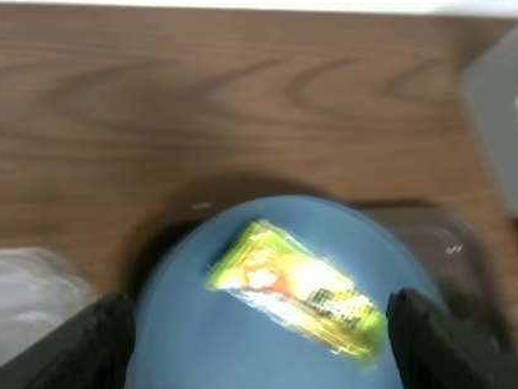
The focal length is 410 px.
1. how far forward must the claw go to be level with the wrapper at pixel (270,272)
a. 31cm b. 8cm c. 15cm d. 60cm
c. 15cm
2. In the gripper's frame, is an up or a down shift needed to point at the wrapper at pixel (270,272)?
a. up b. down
b. down
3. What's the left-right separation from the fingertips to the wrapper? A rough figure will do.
Right: 1cm.
